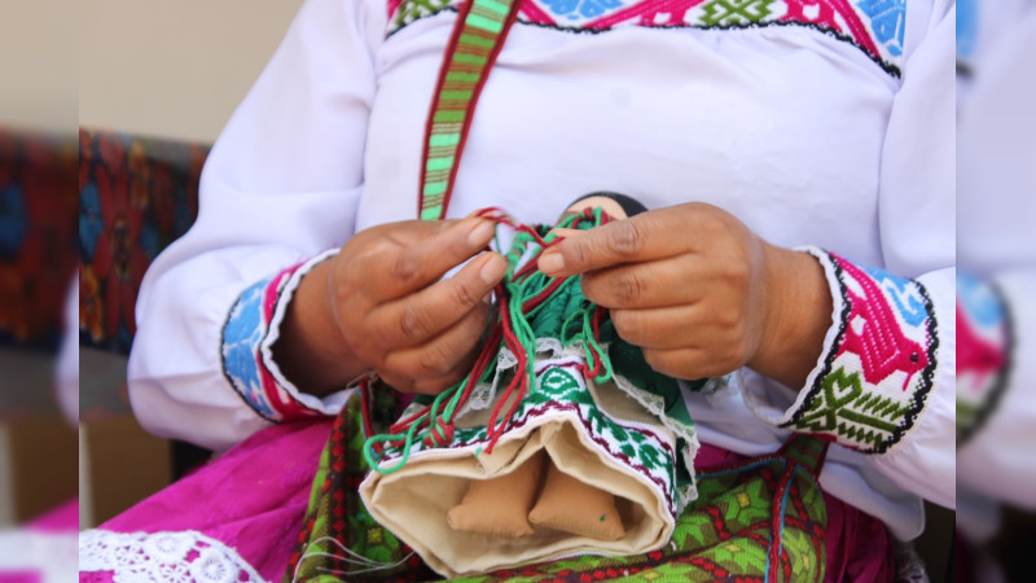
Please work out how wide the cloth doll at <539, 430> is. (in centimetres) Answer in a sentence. Width-wise, the cloth doll at <539, 430> comes in at 12cm.
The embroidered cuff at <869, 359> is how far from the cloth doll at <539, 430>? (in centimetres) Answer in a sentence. Measured in 3D, the distance from the cloth doll at <539, 430> to the embroidered cuff at <869, 359> is 17cm.
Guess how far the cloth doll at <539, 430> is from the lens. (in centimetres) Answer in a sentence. The cloth doll at <539, 430> is at a depth of 62cm.
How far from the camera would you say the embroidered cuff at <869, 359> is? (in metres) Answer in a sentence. The embroidered cuff at <869, 359> is at a depth of 0.66m.
